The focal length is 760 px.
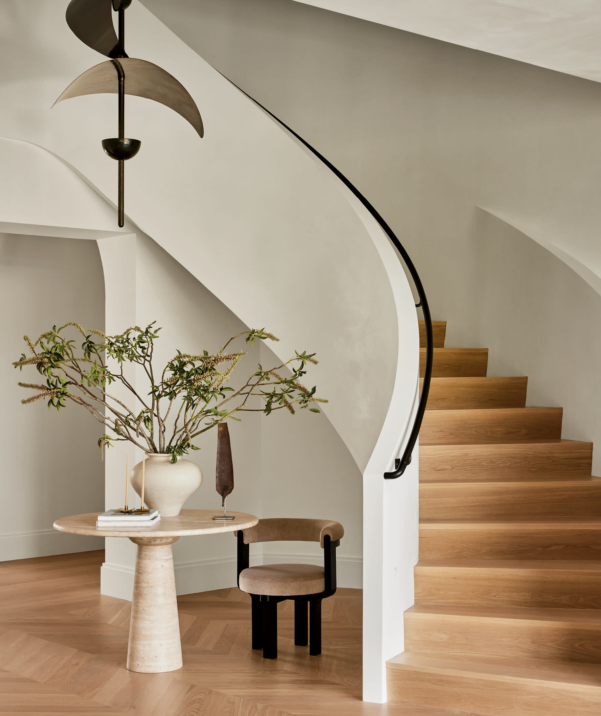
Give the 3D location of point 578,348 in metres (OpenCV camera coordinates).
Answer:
(1.90, -0.07, 5.18)

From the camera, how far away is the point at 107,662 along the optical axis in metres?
4.16

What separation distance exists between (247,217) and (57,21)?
71.6 inches

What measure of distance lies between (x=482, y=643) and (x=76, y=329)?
513cm

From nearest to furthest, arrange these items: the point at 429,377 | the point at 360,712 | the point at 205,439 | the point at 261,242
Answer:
the point at 360,712, the point at 429,377, the point at 261,242, the point at 205,439

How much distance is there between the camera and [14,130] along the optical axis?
16.7ft

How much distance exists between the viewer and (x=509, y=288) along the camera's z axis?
582cm

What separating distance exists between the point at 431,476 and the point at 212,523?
1.53 m

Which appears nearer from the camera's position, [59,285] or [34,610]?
[34,610]

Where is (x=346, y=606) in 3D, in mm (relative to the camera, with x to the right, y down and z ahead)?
(321, 1743, 5332)

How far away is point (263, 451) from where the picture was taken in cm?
624

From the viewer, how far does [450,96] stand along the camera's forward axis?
639 centimetres

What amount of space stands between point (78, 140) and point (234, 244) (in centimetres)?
132

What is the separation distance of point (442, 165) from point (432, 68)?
0.83 m

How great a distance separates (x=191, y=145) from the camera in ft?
16.7

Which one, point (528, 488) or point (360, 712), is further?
point (528, 488)

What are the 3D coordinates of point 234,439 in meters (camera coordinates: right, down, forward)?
(-0.53, 0.65, 6.08)

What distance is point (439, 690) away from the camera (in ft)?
11.5

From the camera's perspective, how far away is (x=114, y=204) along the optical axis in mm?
5359

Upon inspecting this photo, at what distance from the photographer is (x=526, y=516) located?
450 cm

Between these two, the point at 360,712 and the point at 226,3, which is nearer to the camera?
the point at 360,712

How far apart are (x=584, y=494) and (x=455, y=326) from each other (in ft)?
7.01

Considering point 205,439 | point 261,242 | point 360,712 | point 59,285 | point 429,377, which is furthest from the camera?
point 59,285
